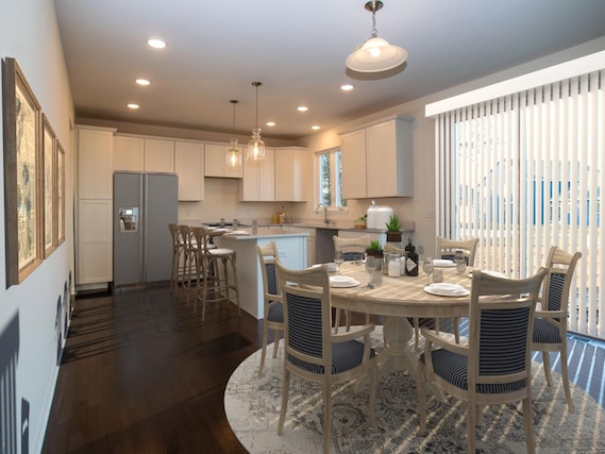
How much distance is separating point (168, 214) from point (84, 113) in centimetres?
197

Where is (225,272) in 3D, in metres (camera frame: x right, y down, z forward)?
(-0.93, 0.56, 4.49)

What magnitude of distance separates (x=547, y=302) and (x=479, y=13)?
7.31 ft

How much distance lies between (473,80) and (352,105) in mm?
1635

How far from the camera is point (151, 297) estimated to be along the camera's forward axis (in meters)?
5.12

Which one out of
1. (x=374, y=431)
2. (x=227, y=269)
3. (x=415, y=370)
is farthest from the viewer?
(x=227, y=269)

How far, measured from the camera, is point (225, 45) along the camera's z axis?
11.1 feet

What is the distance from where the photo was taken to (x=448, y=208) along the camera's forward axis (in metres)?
4.67

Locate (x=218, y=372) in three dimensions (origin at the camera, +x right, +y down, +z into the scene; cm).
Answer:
(-62, 107, 273)

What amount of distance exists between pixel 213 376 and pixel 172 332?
1.17 m

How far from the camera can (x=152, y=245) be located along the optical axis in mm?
5802

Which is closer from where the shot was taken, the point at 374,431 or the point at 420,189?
the point at 374,431

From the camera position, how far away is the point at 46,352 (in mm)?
2247

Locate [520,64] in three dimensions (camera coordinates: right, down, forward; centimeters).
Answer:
(229, -171, 387)

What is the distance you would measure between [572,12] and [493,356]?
2.85 meters

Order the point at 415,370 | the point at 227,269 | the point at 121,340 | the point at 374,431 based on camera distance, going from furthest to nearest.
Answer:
the point at 227,269, the point at 121,340, the point at 415,370, the point at 374,431

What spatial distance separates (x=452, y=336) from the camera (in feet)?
11.2

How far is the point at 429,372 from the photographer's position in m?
1.87

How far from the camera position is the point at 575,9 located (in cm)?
281

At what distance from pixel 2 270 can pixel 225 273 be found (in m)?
3.29

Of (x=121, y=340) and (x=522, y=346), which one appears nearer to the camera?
(x=522, y=346)

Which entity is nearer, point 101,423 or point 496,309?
point 496,309

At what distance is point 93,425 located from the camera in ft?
6.86
